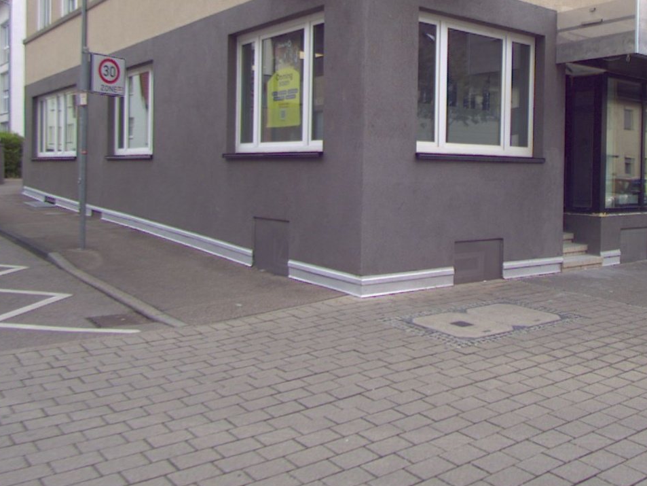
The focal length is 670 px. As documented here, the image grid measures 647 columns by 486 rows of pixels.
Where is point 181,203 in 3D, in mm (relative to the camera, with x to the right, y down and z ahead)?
(-2332, -636, 11412)

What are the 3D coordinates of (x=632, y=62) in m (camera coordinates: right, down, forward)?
(4.57, -2.56, 9.45)

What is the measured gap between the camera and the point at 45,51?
59.7 feet

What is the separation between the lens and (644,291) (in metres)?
8.00

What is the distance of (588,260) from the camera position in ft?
32.4

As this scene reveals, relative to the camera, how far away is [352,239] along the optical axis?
761 cm

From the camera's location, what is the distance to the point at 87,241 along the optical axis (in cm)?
1134

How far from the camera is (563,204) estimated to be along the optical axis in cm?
1064

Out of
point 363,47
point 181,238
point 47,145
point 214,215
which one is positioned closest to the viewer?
point 363,47

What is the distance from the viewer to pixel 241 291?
7858 millimetres

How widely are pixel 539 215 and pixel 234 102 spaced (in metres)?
4.68

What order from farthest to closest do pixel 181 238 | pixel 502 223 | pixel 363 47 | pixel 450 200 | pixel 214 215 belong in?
pixel 181 238, pixel 214 215, pixel 502 223, pixel 450 200, pixel 363 47

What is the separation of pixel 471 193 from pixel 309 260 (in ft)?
7.16

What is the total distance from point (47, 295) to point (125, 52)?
682 cm

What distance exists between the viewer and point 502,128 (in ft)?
29.3

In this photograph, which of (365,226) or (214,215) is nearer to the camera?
(365,226)

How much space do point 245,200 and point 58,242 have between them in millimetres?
3438

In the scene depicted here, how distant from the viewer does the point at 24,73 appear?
20.1m

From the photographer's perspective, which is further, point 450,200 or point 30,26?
point 30,26

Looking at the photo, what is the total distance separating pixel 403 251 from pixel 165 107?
5899mm

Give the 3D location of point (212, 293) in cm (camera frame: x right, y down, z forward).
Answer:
(-123, 53, 778)

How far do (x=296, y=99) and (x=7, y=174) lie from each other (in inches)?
829

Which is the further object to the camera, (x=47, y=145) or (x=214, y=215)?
(x=47, y=145)
